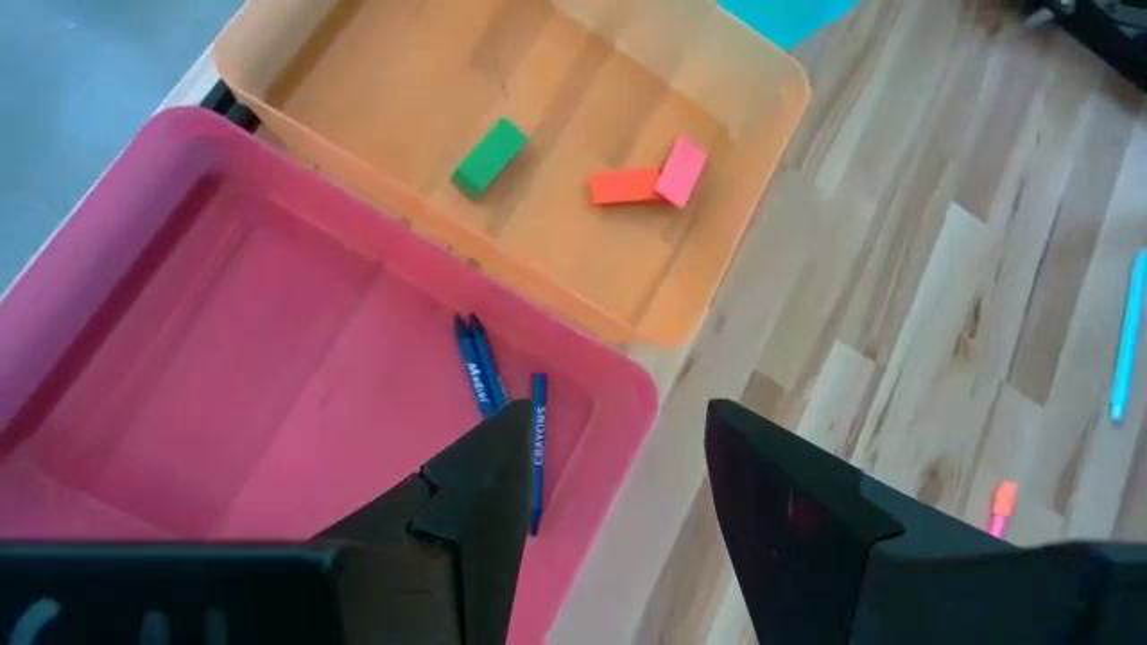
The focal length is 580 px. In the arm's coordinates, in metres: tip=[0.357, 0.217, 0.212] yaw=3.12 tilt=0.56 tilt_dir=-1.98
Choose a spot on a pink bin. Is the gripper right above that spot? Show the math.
Pink bin: pixel (217, 341)
Where the gripper would land: (505, 428)
Offset right in the picture ≈ -0.147 m
Offset up in the picture ≈ 0.043 m
Picture right, in the arm's axes = (cos(yaw), sin(yaw)) = (cos(3.12), sin(3.12)) = (-1.000, 0.022)
Picture up, in the arm's axes = (-sin(yaw), cos(yaw)) = (-0.022, -1.000)
Move = offset right × picture right + offset up × picture up = -0.147 × (-1.000, 0.022) + 0.043 × (-0.022, -1.000) = (0.146, -0.046) m
Target = tip + move = (0.357, 0.217) + (0.146, -0.046) = (0.503, 0.171) m
Length of the move = √(0.146² + (-0.046)²) = 0.153 m
Lined up (within 0.02 m)? 0.153 ≥ 0.02, so no
